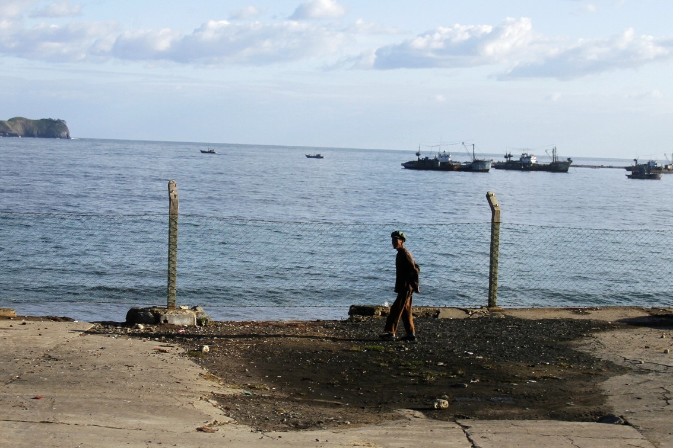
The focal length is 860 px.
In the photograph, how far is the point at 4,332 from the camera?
10.7 meters

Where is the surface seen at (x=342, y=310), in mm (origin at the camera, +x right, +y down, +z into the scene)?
(127, 1927, 19099)

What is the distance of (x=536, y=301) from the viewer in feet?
71.0

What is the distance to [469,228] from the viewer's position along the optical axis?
42261 millimetres

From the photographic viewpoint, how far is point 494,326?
12557 mm

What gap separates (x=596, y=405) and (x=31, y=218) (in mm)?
32012

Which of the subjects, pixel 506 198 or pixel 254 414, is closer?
pixel 254 414

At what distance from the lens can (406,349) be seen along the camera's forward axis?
35.7ft

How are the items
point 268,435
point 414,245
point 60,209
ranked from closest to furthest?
1. point 268,435
2. point 414,245
3. point 60,209

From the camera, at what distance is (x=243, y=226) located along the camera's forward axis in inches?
1417

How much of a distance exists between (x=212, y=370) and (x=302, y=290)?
40.5ft

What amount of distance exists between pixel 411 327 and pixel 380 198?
62.6 m

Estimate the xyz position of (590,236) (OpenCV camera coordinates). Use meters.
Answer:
(11.91, 0.61, 41.53)

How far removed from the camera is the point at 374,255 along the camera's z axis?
93.5ft

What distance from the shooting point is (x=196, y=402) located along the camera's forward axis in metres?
7.98

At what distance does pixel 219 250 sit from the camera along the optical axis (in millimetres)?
27597

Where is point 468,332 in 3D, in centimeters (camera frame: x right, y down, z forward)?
(182, 152, 1204)

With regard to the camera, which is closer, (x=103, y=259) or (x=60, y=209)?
(x=103, y=259)

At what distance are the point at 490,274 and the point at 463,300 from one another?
7.48 m

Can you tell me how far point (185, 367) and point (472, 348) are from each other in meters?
3.76

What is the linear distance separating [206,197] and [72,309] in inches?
1827

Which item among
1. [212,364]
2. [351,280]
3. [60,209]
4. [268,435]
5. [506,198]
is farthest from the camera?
[506,198]

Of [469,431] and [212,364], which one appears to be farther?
[212,364]
